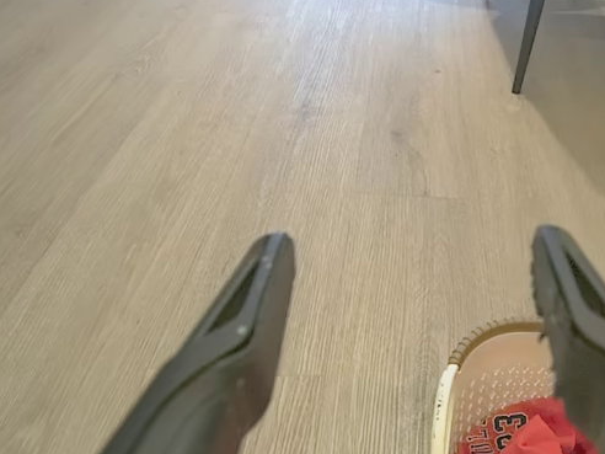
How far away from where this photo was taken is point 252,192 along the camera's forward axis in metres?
0.91

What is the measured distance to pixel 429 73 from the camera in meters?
1.16

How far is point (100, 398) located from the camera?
0.68 metres

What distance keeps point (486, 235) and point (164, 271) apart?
42.1 centimetres

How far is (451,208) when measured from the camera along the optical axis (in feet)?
2.80

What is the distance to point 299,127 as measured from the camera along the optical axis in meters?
1.04

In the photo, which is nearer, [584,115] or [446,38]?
[584,115]

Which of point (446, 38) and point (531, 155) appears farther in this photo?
point (446, 38)

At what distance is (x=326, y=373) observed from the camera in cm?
66.8

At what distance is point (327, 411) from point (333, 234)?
0.27 m

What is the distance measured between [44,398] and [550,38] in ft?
3.78

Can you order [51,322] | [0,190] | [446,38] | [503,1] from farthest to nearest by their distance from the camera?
1. [503,1]
2. [446,38]
3. [0,190]
4. [51,322]

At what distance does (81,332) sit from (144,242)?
147mm

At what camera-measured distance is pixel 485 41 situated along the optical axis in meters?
1.25

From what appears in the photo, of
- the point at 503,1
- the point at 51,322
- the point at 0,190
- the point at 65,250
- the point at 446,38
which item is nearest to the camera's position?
the point at 51,322

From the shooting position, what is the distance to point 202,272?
0.80 m

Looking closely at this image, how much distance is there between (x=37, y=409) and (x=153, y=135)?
48.8 cm

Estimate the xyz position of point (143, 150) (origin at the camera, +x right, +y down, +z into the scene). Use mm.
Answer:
(-245, -124, 1006)

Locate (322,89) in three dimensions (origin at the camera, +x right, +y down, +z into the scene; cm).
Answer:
(3.7, -25.9, 112.1)

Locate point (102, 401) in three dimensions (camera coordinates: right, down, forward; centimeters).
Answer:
(-19.7, 17.4, 67.6)

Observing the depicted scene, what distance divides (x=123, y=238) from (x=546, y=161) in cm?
63.6

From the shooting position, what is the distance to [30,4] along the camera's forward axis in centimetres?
146.3

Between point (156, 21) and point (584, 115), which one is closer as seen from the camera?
point (584, 115)
